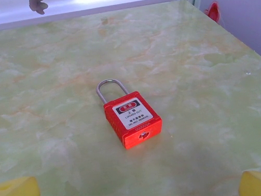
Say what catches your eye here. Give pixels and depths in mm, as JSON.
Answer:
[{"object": "table", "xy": [45, 83], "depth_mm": 253}, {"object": "red lock", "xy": [132, 117], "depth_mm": 182}]

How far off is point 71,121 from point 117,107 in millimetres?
53

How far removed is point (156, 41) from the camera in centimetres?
31.1

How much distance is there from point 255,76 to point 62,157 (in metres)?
0.24

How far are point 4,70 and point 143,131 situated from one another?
0.22 meters

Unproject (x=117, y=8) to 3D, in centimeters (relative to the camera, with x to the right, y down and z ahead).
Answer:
(-2.6, -18.6, 42.6)

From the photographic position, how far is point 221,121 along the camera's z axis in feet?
0.65

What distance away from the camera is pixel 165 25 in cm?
34.6

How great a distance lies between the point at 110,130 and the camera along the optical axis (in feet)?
0.65

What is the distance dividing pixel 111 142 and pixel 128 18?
0.26 m

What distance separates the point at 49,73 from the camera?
10.51 inches

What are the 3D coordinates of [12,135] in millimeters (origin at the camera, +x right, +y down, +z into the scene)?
(-117, 38, 200)

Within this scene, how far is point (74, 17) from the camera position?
38.4cm

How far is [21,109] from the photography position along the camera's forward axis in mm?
225

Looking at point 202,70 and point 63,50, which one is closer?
point 202,70

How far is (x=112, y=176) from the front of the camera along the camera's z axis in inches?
6.51

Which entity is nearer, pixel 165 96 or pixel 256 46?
pixel 165 96
